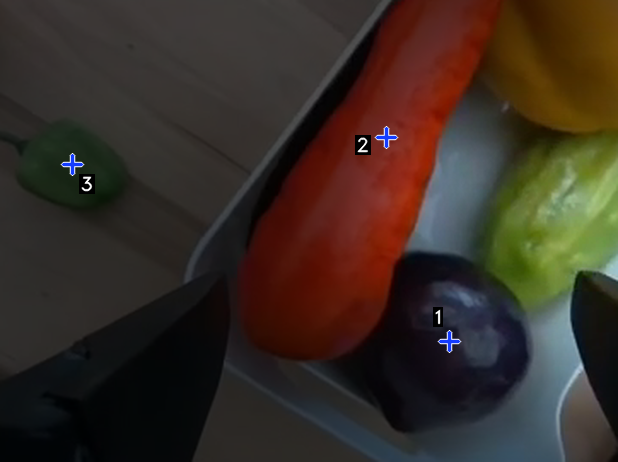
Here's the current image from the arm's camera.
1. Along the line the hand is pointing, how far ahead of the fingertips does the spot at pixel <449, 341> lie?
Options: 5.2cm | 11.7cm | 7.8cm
5.2cm
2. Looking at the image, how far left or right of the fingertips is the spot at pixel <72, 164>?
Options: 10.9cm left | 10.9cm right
10.9cm left
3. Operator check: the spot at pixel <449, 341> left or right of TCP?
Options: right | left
right
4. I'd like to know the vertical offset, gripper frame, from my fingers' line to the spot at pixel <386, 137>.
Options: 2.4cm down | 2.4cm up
2.4cm up
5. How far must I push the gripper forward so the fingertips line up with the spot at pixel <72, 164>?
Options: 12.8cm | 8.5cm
8.5cm
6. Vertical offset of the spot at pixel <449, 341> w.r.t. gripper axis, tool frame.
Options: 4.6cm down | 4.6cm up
4.6cm down
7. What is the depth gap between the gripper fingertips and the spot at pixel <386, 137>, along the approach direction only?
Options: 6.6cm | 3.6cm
3.6cm
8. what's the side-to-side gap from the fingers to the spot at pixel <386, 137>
0.4cm left
